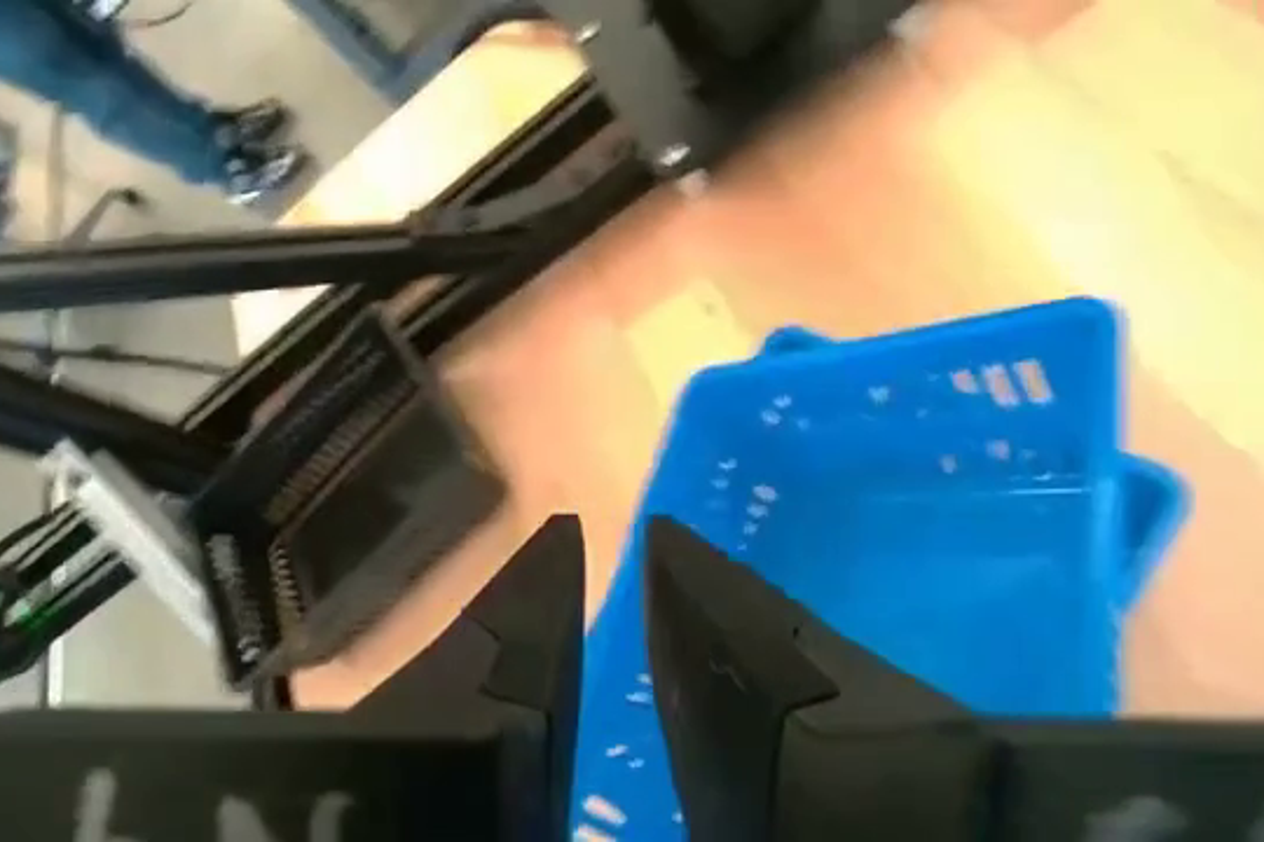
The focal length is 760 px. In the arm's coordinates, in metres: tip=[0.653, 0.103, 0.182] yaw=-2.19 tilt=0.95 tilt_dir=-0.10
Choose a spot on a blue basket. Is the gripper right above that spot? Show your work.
Blue basket: at (897, 466)
Spot straight below the gripper: (882, 668)
Error right in the picture ≈ 0.019 m
Error up in the picture ≈ 0.056 m
Picture right, in the arm's axes = (cos(yaw), sin(yaw)) = (cos(-2.19), sin(-2.19)) = (-0.580, -0.814)
Picture up, in the arm's axes = (-sin(yaw), cos(yaw)) = (0.814, -0.580)
Move = error right * picture right + error up * picture up = 0.019 * (-0.580, -0.814) + 0.056 * (0.814, -0.580) = (0.035, -0.048) m
Target = tip + move = (0.653, 0.103) + (0.035, -0.048) = (0.688, 0.055) m
Length of the move = sqrt(0.035^2 + (-0.048)^2) = 0.059 m
Lined up (within 0.02 m)? 0.059 >= 0.02, so no
